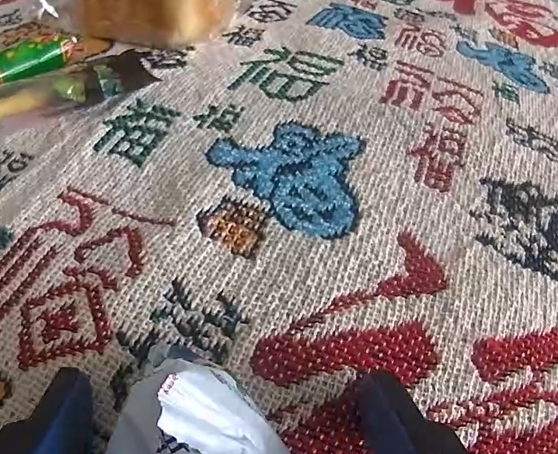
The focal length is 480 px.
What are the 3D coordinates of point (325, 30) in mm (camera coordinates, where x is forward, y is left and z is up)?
(251, -28, 109)

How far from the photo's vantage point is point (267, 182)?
169 millimetres

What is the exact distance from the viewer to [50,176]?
163 mm

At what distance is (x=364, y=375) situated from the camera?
0.123 m

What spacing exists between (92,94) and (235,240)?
0.087 meters

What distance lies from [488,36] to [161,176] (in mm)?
237

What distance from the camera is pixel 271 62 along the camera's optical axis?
0.226 metres

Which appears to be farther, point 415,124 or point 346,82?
point 346,82

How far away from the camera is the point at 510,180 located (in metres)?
0.177

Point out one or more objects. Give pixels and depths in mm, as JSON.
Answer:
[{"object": "patterned tablecloth", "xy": [500, 174], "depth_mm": 179}]

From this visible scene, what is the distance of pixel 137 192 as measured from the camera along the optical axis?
6.38 inches

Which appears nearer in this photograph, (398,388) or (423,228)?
(398,388)

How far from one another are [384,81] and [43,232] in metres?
0.168

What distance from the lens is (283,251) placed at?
0.487 ft

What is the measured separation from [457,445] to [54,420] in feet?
0.260

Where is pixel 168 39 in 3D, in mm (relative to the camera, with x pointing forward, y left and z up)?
(224, 53, 95)

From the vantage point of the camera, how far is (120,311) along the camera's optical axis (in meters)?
0.128

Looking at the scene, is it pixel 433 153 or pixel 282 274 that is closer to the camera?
pixel 282 274
